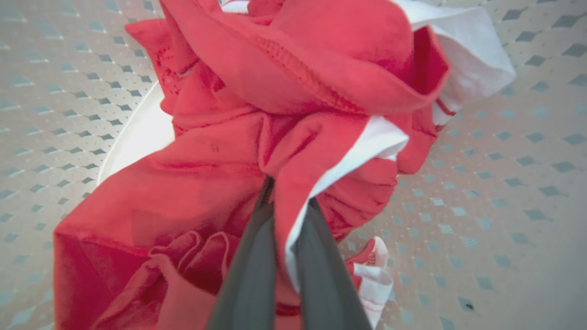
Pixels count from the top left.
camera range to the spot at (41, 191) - 13 centimeters
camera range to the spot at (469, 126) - 13 centimeters
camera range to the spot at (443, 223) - 13 centimeters
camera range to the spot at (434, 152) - 15 centimeters
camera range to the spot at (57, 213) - 14 centimeters
